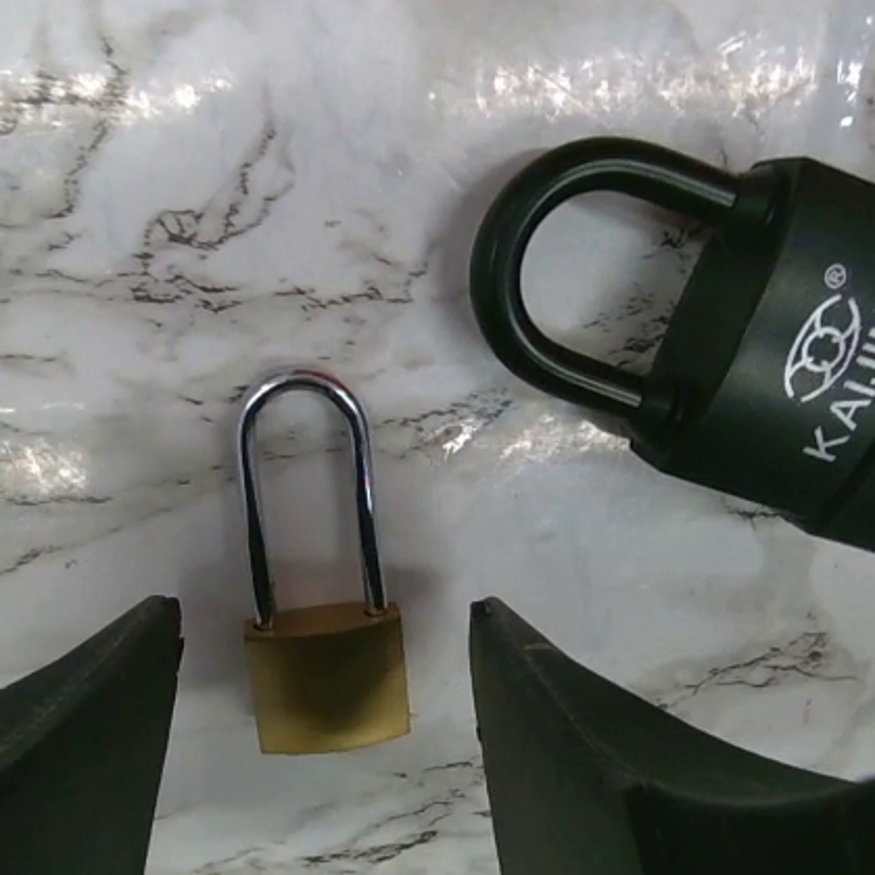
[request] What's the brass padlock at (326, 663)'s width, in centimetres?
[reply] 2.4 centimetres.
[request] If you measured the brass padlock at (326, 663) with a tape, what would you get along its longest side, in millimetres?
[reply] 73 millimetres.
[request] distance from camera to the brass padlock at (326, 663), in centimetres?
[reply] 15.3 centimetres.
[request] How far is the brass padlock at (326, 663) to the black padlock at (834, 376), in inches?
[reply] 3.9 inches.
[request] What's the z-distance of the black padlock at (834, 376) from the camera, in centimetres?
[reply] 12.7 centimetres.
